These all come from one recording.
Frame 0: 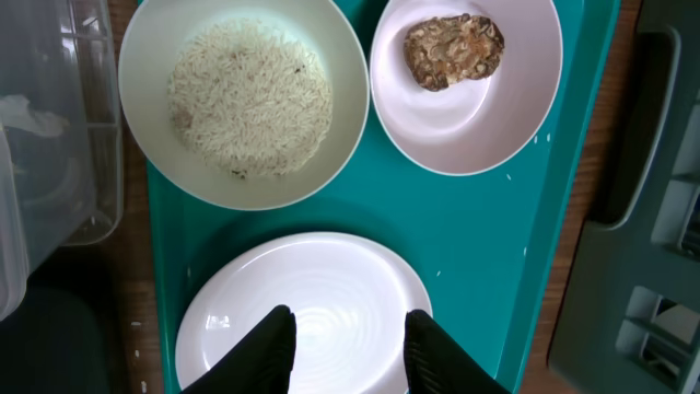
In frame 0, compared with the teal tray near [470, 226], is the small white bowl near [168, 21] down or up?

up

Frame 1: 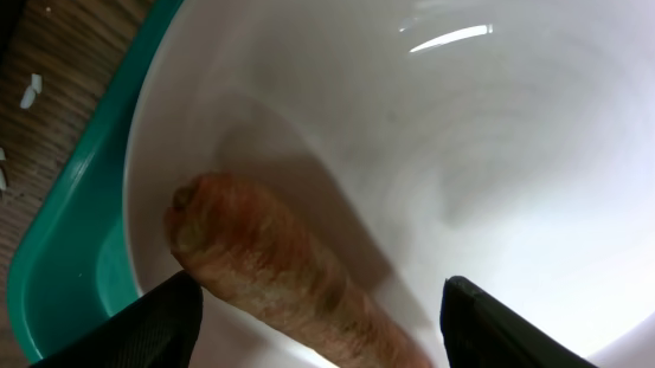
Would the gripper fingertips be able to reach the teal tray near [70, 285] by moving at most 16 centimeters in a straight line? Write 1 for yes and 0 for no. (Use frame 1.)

1

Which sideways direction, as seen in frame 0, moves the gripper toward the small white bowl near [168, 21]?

left

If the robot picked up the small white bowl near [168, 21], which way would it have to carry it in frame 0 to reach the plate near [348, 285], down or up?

down

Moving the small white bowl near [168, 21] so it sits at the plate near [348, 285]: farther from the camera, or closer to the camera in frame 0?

farther

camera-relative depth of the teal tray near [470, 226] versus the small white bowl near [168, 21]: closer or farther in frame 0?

farther

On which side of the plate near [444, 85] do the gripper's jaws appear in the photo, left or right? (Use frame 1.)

left

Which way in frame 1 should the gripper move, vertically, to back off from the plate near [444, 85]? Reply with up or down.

down

